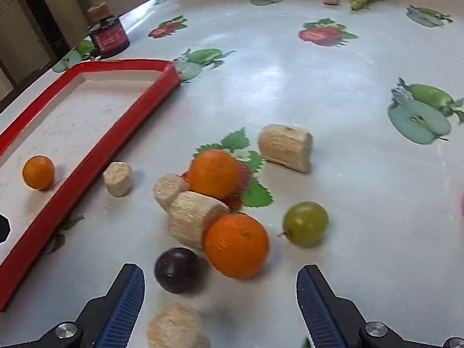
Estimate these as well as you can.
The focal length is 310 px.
<question>The green tomato at (305, 221) is the target. Which way does the red-labelled jar have to move in the image to reach it, right or left?</question>
<answer>right</answer>
<question>Is the green tomato at (305, 221) too wide to fit between gripper fingers that open to 39mm?</question>
<answer>No</answer>
<question>For the red-labelled jar to reach the green tomato at (305, 221), which vertical direction in the image does it need to move?</question>
<answer>down</answer>
